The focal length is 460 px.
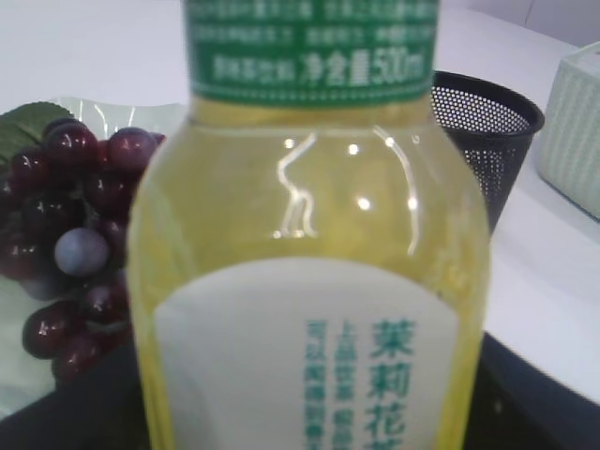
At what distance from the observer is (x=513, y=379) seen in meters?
0.08

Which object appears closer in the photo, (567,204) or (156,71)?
(567,204)

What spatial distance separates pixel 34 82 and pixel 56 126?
294 mm

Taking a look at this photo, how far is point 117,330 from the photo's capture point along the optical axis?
0.17 m

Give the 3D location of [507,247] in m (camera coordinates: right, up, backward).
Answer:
(0.134, -0.024, -0.299)

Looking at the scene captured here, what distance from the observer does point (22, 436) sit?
63 mm

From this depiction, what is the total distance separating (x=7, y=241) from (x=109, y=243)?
35 millimetres

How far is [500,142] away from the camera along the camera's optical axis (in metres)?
0.20

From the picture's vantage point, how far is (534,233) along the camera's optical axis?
12.41 inches

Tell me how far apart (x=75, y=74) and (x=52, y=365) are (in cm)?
37.4

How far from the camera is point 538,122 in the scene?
0.21 m

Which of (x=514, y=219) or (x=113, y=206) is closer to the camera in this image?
(x=113, y=206)

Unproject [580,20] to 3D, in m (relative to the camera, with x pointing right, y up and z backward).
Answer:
(0.540, 0.366, -0.895)

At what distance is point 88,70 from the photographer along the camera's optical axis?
18.33 inches

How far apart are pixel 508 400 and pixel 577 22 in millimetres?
1044

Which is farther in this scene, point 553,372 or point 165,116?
point 165,116

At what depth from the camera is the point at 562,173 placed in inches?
13.85

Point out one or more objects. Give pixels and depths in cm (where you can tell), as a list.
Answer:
- pen holder (487,132)
- bottle (309,280)
- grapes (66,253): 16.7 cm
